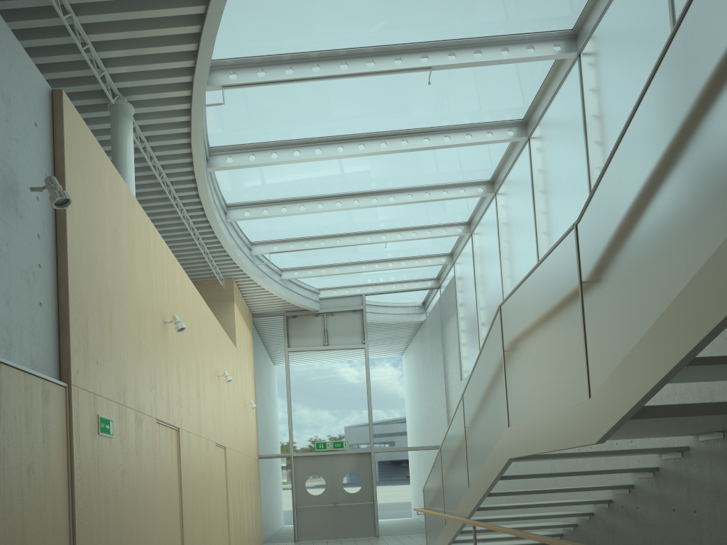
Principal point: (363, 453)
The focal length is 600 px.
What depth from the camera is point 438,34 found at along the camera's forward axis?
6452 mm

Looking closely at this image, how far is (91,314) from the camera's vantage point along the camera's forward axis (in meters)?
4.47

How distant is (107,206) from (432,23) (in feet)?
13.0

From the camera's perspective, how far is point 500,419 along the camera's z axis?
5054mm

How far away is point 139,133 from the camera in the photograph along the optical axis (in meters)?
6.71

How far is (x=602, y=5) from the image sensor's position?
20.1 ft

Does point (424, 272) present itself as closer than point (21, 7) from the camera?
No

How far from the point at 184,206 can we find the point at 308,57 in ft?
9.82

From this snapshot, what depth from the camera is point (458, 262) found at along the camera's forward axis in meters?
13.1

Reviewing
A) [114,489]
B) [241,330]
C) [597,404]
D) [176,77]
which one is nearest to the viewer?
[597,404]

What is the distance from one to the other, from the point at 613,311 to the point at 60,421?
11.1 feet

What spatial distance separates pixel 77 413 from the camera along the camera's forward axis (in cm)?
413

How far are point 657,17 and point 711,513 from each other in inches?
168

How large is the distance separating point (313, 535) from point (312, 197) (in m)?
7.89

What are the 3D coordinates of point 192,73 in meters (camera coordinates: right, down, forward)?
(-1.66, -3.70, 5.88)

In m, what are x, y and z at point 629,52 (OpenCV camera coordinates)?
(2.51, -3.78, 5.69)

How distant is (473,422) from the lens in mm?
5987

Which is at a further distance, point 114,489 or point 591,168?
point 591,168

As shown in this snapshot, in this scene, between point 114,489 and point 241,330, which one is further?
point 241,330

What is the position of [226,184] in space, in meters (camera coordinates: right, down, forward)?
(-2.08, -4.07, 9.12)

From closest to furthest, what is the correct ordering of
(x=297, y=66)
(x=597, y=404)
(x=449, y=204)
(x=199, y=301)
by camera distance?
(x=597, y=404), (x=297, y=66), (x=199, y=301), (x=449, y=204)

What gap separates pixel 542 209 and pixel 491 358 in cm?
398

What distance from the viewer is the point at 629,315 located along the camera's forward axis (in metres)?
2.85
